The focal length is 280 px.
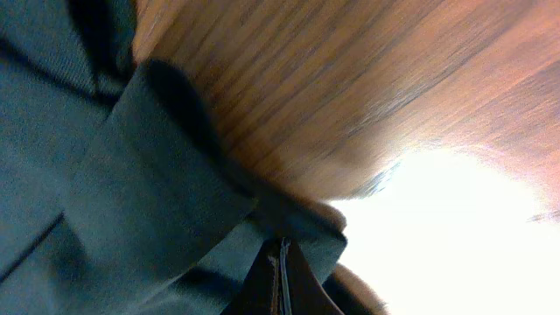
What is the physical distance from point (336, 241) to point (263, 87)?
64 millimetres

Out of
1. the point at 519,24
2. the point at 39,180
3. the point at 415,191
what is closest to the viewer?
the point at 519,24

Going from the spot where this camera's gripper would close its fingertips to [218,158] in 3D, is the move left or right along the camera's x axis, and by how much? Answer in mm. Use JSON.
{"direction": "left", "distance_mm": 22}

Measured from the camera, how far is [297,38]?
8.8cm

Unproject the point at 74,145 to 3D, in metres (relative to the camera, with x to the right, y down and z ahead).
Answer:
(-0.087, -0.005, 0.121)

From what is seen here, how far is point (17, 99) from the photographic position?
0.12 m

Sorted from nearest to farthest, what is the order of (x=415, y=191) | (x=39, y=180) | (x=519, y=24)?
1. (x=519, y=24)
2. (x=415, y=191)
3. (x=39, y=180)

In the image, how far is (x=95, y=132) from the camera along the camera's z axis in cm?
11.8

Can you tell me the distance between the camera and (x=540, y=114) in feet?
0.27

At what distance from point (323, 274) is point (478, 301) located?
0.06 meters

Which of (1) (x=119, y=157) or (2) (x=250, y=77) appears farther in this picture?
(1) (x=119, y=157)

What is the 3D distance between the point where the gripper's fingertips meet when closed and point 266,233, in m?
0.02

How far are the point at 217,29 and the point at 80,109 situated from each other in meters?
0.07

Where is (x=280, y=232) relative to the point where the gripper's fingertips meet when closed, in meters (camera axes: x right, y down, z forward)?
(0.001, -0.005, 0.017)

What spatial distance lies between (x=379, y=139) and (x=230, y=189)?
5.7 centimetres

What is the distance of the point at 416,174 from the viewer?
96mm

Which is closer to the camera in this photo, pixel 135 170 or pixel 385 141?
pixel 385 141

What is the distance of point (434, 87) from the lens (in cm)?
8.5

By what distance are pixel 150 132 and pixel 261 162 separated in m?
0.04

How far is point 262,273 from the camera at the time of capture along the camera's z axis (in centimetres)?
7.1

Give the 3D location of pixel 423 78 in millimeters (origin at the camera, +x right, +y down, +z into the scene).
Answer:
(44, -23, 85)

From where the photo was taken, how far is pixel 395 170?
0.10 metres

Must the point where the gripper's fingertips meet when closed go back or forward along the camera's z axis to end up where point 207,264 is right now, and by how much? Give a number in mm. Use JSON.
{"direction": "forward", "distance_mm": 38}

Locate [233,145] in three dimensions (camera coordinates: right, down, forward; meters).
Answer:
(-0.017, -0.004, 0.106)

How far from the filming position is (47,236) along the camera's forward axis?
0.472 ft

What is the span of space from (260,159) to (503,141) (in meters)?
0.08

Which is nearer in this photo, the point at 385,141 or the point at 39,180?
the point at 385,141
